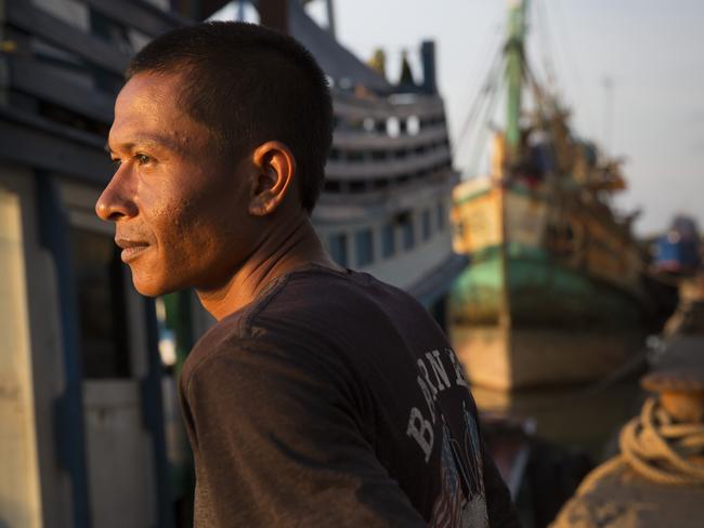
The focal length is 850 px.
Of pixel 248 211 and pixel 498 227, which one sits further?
pixel 498 227

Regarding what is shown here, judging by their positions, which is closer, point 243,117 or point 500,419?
point 243,117

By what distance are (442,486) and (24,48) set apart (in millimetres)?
3328

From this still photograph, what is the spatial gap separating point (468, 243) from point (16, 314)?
805 inches

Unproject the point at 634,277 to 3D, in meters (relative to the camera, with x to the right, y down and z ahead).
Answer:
(8.54, 0.41, 25.64)

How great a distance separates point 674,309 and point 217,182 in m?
29.6

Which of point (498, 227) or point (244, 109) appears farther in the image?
point (498, 227)

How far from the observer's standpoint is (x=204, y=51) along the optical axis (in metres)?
1.15

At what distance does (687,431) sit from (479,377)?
19989 mm

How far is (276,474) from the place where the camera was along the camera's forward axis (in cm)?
90

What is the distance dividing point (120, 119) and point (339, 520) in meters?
0.63

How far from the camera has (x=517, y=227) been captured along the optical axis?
22.5m

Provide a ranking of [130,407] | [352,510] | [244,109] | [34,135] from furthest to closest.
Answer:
[130,407]
[34,135]
[244,109]
[352,510]

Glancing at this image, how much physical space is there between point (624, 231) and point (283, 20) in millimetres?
22563

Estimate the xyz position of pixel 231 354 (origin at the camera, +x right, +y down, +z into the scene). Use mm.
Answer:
(-133, 99, 931)

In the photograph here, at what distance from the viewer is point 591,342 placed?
78.7 ft

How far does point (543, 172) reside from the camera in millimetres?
25141

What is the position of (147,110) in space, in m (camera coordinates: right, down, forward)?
(-0.28, -0.21, 1.15)

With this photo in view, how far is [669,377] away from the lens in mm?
4949

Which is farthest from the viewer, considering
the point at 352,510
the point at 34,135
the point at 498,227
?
the point at 498,227

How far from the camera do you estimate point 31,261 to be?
3805 millimetres

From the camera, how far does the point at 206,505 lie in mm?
999

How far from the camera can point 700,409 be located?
4.88 meters
